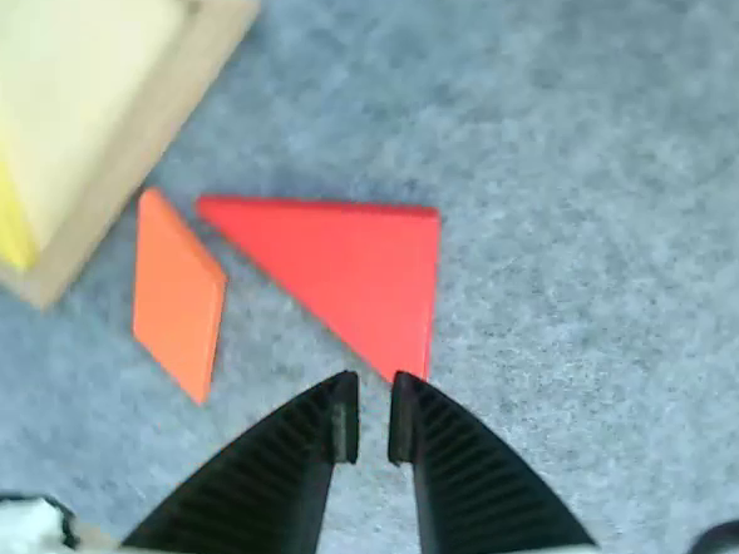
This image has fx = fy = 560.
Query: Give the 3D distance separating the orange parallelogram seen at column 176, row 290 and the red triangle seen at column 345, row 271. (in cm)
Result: 5.3 centimeters
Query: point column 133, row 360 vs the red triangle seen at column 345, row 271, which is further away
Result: point column 133, row 360
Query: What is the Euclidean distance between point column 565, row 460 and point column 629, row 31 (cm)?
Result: 13.9 centimeters
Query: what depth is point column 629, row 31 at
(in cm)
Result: 13.8 centimeters
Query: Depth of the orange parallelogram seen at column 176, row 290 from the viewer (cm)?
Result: 17.7 centimeters
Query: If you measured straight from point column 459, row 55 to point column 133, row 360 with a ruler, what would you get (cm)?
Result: 14.6 centimeters
